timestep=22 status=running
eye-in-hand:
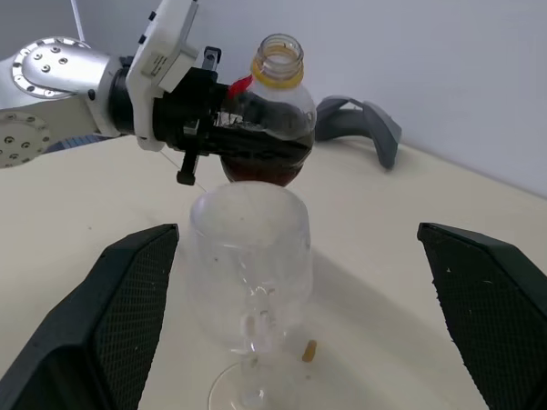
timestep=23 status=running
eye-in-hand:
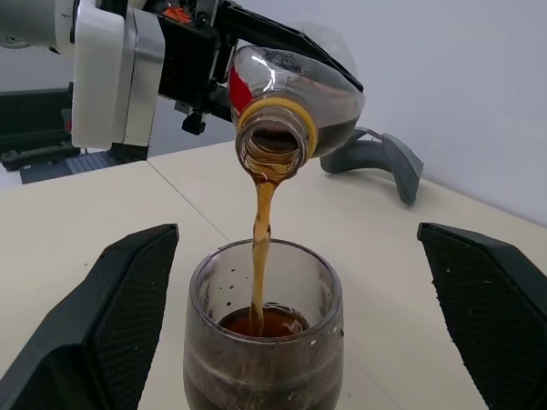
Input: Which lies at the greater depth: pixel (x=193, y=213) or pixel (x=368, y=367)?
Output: Comparing how far pixel (x=193, y=213) and pixel (x=368, y=367) are from the camera, the farther is pixel (x=193, y=213).
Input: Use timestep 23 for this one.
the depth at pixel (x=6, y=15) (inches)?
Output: The depth of pixel (x=6, y=15) is 6.6 inches.
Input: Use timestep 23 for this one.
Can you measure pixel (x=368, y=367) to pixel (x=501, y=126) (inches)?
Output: Pixel (x=368, y=367) and pixel (x=501, y=126) sit about 17.0 inches from each other.
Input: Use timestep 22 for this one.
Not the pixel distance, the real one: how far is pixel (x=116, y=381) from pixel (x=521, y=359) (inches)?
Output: Pixel (x=521, y=359) lies at a distance from pixel (x=116, y=381) of about 2.9 inches.
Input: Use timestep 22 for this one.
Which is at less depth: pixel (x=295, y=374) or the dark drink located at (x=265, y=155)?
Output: Of the dark drink located at (x=265, y=155) and pixel (x=295, y=374), the one nearer the lens is the dark drink located at (x=265, y=155).
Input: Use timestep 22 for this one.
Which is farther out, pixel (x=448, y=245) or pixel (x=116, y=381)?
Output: From the camera's viewpoint, the farther of pixel (x=448, y=245) and pixel (x=116, y=381) is pixel (x=448, y=245).
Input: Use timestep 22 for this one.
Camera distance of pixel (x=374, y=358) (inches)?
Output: The distance between the lens and pixel (x=374, y=358) is 13.6 inches.
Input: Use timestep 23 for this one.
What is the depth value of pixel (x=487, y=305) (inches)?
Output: The camera is separated from pixel (x=487, y=305) by 2.9 inches.
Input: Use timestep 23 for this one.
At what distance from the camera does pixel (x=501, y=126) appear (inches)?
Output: Pixel (x=501, y=126) appears at a camera distance of 21.3 inches.
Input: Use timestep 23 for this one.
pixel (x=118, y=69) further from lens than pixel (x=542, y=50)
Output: No.
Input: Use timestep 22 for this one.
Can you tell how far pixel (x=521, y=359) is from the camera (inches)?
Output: Looking through the camera, pixel (x=521, y=359) is about 2.6 inches away.
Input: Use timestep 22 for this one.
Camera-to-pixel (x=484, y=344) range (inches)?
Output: The photo places pixel (x=484, y=344) at a depth of 3.0 inches.
